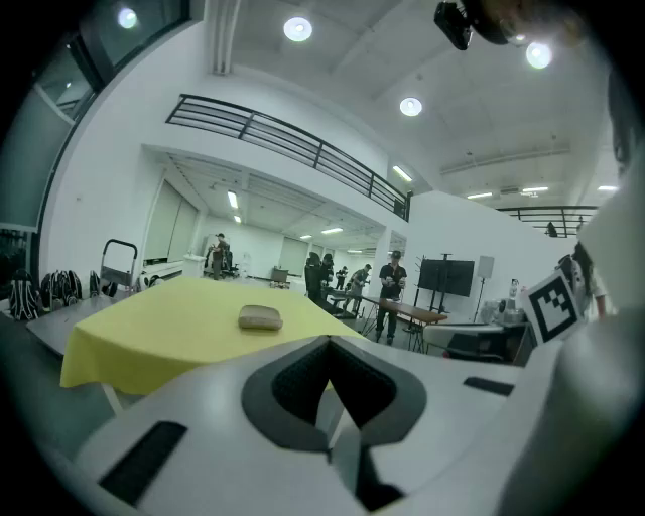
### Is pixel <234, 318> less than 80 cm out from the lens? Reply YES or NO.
YES

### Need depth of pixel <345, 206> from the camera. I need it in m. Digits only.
3.039

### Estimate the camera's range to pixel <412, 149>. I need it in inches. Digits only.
147.3

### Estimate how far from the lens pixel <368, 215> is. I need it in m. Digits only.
3.319

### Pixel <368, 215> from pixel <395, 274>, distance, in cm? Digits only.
153.2

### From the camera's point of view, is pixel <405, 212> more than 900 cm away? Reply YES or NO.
NO

